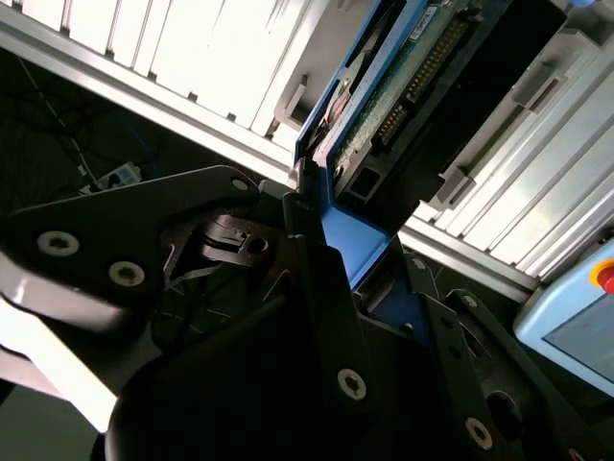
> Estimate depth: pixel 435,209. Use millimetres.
409 millimetres.
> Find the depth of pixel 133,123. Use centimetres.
120.1 centimetres.
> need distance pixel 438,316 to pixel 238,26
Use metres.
0.313 metres.
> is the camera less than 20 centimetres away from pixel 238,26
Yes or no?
No.
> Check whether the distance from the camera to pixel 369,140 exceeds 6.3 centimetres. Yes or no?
Yes.
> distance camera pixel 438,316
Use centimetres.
9.8 centimetres.
